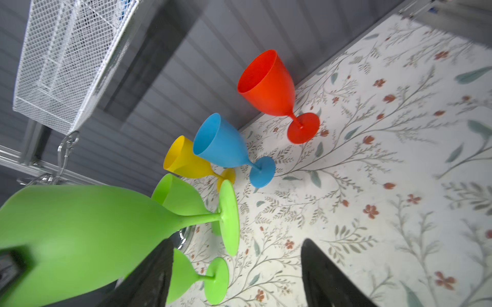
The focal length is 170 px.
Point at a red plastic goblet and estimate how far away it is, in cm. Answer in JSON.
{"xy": [265, 85], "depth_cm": 26.3}
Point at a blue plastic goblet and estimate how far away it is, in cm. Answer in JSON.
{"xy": [219, 145], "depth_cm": 29.1}
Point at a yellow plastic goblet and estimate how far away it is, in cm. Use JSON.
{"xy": [183, 163], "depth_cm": 37.7}
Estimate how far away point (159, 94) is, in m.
0.506
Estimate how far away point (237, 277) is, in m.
0.324
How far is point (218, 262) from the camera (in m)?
0.372
